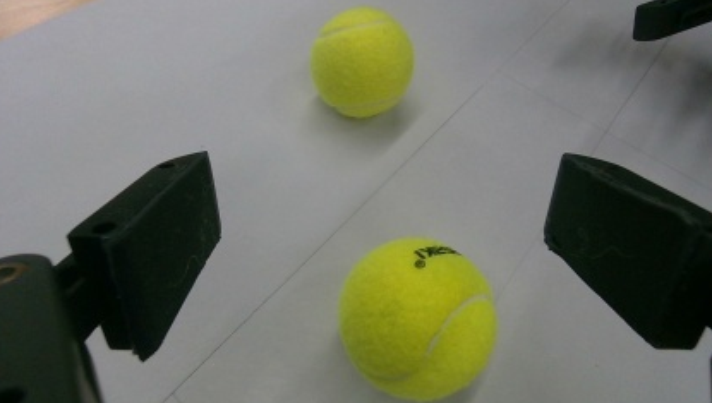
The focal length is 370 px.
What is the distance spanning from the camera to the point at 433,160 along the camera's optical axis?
0.249 meters

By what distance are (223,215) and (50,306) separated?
169mm

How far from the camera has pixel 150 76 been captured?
0.903 feet

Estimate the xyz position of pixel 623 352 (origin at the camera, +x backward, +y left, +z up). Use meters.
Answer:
(-0.191, -0.139, -0.079)

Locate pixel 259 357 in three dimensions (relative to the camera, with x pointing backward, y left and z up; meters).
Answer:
(-0.178, 0.046, -0.075)

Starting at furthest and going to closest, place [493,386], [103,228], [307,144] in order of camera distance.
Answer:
1. [307,144]
2. [493,386]
3. [103,228]

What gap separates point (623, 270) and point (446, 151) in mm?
186

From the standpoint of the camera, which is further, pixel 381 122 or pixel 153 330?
pixel 381 122

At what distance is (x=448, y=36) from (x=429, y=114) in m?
0.095

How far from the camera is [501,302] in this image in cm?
20.1

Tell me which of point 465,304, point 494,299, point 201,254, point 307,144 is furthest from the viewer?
point 307,144

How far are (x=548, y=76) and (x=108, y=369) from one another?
350 mm

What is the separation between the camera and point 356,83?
0.724 feet

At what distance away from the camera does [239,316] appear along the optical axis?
18.8cm

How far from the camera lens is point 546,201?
23.7cm

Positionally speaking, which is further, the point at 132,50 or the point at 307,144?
the point at 132,50

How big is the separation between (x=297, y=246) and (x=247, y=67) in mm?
156

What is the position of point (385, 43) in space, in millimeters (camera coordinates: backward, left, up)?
(-217, -17, 92)

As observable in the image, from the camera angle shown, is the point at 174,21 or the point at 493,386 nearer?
the point at 493,386

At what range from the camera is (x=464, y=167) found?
248mm

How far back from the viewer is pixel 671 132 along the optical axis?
0.902 ft

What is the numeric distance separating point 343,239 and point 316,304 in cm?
4.0

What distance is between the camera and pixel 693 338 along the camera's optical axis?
67 millimetres
